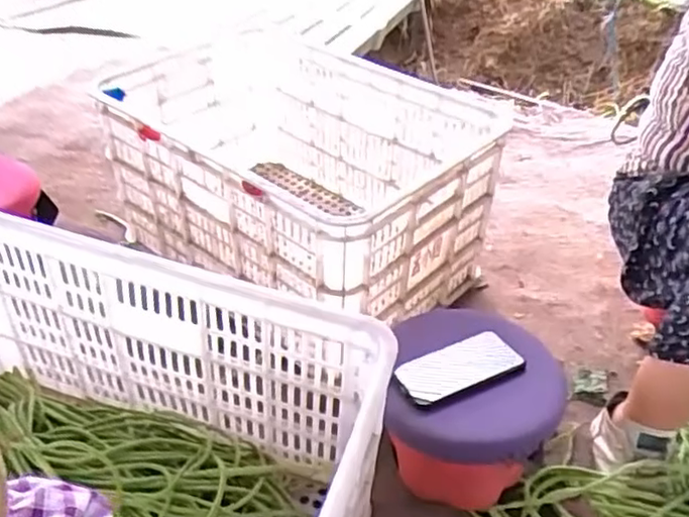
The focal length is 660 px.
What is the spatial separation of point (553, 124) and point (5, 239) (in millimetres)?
1299

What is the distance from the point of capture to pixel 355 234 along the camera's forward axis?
0.820m

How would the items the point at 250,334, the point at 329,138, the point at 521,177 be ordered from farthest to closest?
the point at 521,177 → the point at 329,138 → the point at 250,334

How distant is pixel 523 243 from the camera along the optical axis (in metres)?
1.243

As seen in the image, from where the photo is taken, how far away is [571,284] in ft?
3.931

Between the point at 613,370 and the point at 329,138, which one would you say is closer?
the point at 613,370

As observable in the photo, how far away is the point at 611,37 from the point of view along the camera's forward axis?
2422 mm

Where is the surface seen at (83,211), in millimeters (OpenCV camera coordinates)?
(-519, -93, 1306)

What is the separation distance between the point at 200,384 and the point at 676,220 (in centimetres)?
63.5

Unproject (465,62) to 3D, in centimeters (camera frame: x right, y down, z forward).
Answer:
(48.1, -78.0, 261.6)

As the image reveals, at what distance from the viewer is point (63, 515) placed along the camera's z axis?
1.067ft

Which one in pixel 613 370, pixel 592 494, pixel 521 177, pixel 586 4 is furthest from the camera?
pixel 586 4

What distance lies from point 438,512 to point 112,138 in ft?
2.484

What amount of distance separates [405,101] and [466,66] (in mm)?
1649

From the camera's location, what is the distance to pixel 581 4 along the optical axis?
233.6 centimetres

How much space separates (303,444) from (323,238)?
0.872 ft

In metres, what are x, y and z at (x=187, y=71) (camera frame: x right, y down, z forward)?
(-0.273, -0.325, 1.141)

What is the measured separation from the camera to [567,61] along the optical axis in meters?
2.555

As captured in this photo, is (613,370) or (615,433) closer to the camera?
(615,433)

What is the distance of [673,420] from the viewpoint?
32.39 inches

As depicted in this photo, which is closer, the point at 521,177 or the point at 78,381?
the point at 78,381

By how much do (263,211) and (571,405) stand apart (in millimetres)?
552

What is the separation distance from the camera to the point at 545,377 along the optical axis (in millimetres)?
784
